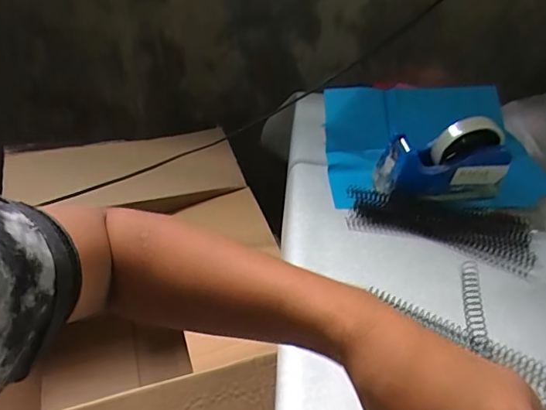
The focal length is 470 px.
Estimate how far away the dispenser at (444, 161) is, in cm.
60.1
